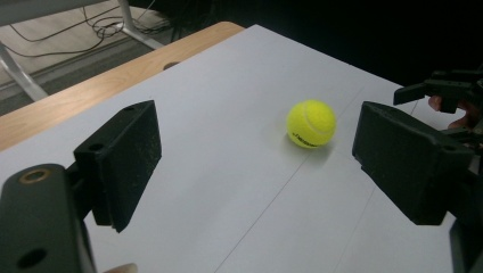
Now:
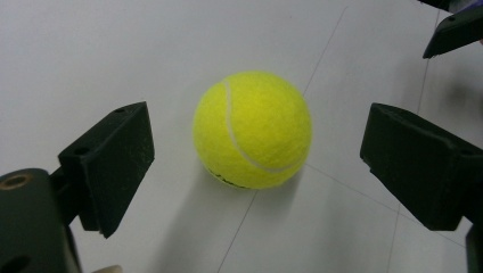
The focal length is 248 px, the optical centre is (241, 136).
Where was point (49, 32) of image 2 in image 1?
[220, 83]
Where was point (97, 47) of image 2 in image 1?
[240, 91]
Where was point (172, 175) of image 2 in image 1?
[272, 142]
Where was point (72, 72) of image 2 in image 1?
[230, 99]
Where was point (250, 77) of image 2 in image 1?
[313, 100]
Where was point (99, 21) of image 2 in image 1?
[240, 81]
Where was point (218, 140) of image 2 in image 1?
[300, 118]
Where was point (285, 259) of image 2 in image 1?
[321, 180]
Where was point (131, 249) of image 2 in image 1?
[256, 162]
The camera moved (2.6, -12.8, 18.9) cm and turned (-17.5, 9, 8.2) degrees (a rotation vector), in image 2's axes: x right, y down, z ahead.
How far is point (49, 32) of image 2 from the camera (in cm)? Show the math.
Same point in image 1: (220, 83)
Lens distortion: small
Corrected for the turn = (220, 83) rotated by (17.5, -9, -8.2) degrees = (160, 0)
Shift in x = 160 - 49 = 111 px
Pixels from centre = 160 - 241 = -81 px
Depth = (focal length * move right - pixels from centre * move ahead) / shift = (248 * 2.6 - (-81) * 18.9) / 111 = (644.8 - (-1530.9)) / 111 = 2175.7 / 111 = 19.6 cm
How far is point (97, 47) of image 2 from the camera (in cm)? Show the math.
Same point in image 1: (240, 91)
Lens distortion: small
Corrected for the turn = (240, 91) rotated by (17.5, -9, -8.2) degrees = (185, 8)
Shift in x = 185 - 97 = 88 px
Pixels from centre = 185 - 241 = -56 px
Depth = (focal length * move right - pixels from centre * move ahead) / shift = (248 * 2.6 - (-56) * 18.9) / 88 = (644.8 - (-1058.4)) / 88 = 1703.2 / 88 = 19.4 cm
